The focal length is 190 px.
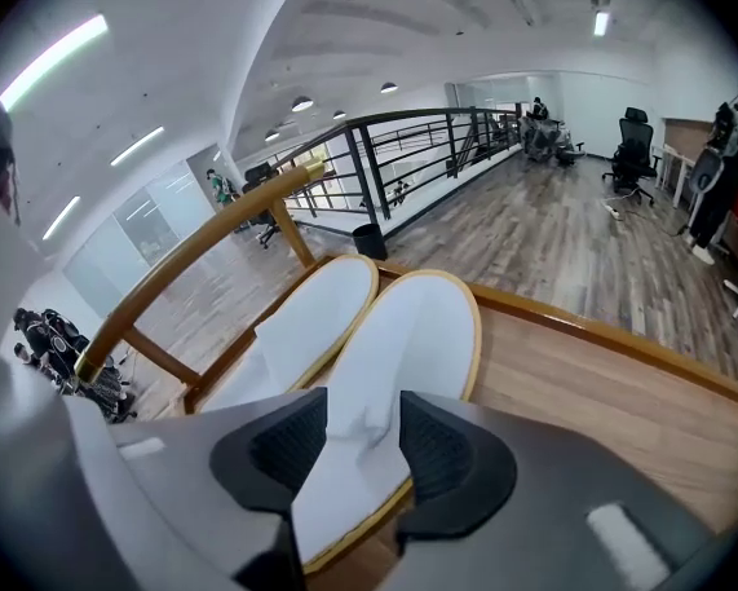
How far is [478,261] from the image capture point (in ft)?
3.84

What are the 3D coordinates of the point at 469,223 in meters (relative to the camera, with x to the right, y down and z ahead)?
(0.880, -0.630, 1.542)

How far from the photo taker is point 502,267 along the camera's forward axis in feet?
3.52

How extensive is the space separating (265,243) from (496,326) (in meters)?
3.02

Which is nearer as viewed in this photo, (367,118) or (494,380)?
(494,380)

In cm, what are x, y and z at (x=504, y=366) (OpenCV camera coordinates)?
(9.9, 5.2, 12.2)

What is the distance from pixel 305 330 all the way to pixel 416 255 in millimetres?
1334

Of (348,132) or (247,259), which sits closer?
(348,132)

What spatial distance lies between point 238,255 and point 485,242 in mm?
3429

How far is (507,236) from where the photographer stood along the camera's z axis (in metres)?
1.27

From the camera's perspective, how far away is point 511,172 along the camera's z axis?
2.33 metres

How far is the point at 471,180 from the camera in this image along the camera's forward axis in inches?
88.85

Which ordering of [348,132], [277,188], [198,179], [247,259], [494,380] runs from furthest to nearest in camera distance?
[198,179] → [247,259] → [348,132] → [277,188] → [494,380]

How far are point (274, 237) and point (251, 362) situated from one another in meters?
3.13

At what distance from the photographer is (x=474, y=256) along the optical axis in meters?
1.21

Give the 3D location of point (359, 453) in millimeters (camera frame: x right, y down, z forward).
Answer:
(-5, 101, 105)

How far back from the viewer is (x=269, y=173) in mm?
1928

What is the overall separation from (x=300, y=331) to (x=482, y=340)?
0.534ft

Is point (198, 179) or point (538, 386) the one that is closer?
point (538, 386)

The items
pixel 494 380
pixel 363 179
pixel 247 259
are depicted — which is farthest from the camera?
pixel 247 259

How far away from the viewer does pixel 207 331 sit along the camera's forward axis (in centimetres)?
158.0

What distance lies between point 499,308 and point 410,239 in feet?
5.09

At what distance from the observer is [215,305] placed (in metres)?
1.89
